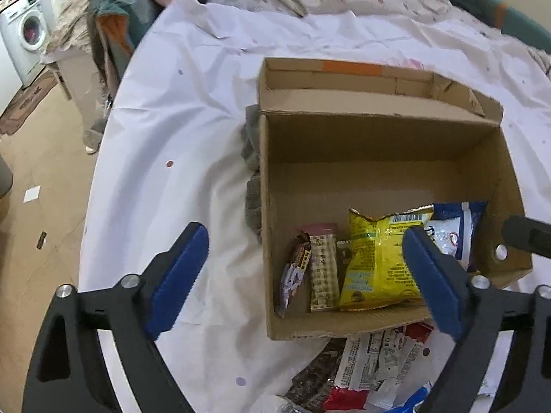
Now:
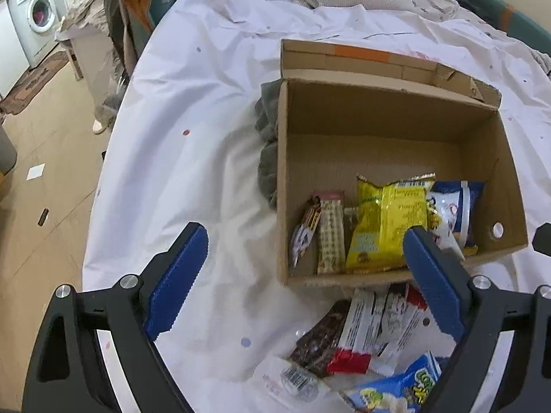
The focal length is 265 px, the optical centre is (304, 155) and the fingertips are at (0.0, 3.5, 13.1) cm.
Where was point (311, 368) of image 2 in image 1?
[308, 405]
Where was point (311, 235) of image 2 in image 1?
[302, 274]
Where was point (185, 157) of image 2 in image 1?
[170, 191]
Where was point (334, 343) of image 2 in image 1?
[330, 381]
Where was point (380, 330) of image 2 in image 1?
[377, 366]
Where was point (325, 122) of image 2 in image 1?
[311, 151]
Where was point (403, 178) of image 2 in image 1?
[398, 211]
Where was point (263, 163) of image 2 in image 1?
[249, 195]
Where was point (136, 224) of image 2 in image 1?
[126, 258]
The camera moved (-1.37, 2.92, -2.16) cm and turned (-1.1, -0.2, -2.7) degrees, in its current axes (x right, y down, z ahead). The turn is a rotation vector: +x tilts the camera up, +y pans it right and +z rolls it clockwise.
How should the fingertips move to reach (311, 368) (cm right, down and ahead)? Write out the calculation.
In image 1: (308, 405)
Lens distortion: too large to triangulate
Depth by eye ≈ 18.8 cm
Right of the camera ≈ 0.7 cm
Down from the camera ≈ 20.0 cm
Offset = (right, down, depth) − fingertips = (0.7, 20.0, 18.8) − (0.0, 3.5, 13.1) = (0.7, 16.5, 5.7) cm
Would the fingertips close on that exact spot? no
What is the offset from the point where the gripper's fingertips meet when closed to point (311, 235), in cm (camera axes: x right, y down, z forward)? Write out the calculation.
In image 1: (302, 274)
Lens distortion: too large to triangulate
Depth by eye ≈ 27.1 cm
Right of the camera ≈ 0.8 cm
Down from the camera ≈ 8.5 cm
Offset = (right, down, depth) − fingertips = (0.8, 8.5, 27.1) − (0.0, 3.5, 13.1) = (0.8, 5.0, 14.0) cm
Would the fingertips close on that exact spot? no
